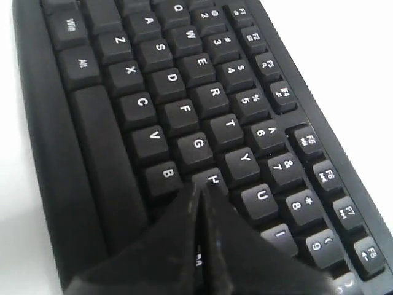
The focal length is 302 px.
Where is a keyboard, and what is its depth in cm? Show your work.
Location: (179, 92)
Edges: (32, 147), (341, 147)
Size in pixels = 341 - 32 = 309 px
Real size: about 15.1 cm
Depth = focal length * real size / size in pixels = 302 * 15.1 / 309 = 14.8 cm
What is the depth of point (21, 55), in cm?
15.5
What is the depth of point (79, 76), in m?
0.149
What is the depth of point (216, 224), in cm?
8.3
